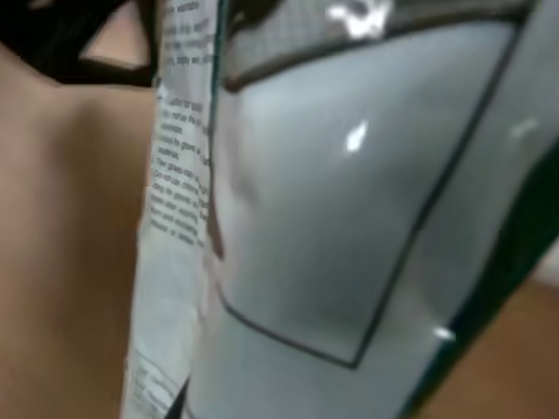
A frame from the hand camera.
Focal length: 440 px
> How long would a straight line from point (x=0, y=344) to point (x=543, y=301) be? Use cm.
39 centimeters.
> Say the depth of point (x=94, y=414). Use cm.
27 centimeters.
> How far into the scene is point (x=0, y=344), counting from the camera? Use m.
0.27 meters.
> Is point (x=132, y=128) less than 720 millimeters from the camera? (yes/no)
Yes.
